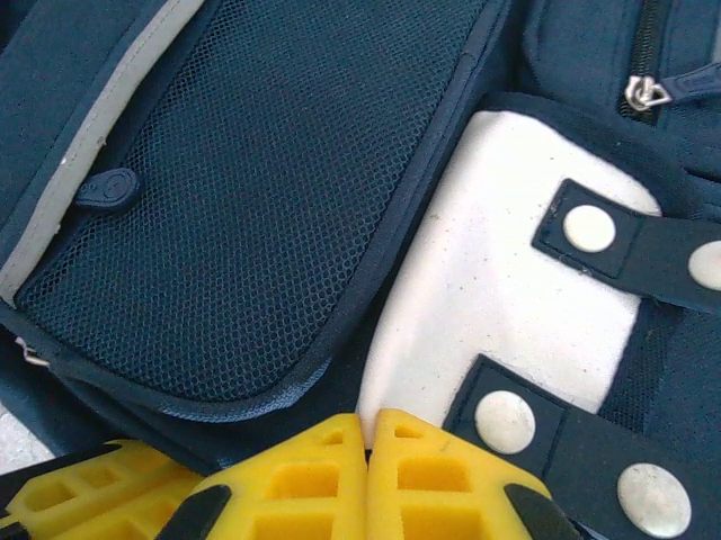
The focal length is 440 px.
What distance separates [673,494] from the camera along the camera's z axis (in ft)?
0.276

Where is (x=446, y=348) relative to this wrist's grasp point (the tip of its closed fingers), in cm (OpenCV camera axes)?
(1.8, -1.7, 0.8)

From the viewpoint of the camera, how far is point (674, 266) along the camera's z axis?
3.99 inches

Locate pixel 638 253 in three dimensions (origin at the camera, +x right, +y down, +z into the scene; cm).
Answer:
(6.7, -0.4, 10.7)

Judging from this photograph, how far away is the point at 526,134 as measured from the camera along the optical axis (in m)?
0.116

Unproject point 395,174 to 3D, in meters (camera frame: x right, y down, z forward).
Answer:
(0.008, -0.022, 0.102)

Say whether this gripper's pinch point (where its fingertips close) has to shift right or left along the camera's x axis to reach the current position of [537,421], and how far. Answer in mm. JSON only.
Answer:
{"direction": "right", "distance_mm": 37}

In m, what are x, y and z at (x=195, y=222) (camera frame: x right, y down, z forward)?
(-0.040, -0.011, 0.104)

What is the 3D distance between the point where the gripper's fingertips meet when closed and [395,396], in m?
0.010

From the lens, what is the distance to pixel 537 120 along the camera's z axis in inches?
4.64

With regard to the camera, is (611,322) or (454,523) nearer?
(454,523)

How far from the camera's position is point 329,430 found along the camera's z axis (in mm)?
82

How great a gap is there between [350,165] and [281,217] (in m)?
0.020

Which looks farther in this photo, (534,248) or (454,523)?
(534,248)

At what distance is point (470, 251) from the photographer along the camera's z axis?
107 mm

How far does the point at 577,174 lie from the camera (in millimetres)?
115

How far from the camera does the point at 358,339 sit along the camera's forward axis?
10.9 centimetres

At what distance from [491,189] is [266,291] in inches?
2.40

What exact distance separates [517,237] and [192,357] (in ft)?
0.268

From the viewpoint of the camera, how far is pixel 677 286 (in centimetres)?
9.9

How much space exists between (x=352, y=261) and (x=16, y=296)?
0.079 meters

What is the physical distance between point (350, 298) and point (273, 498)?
0.043 m
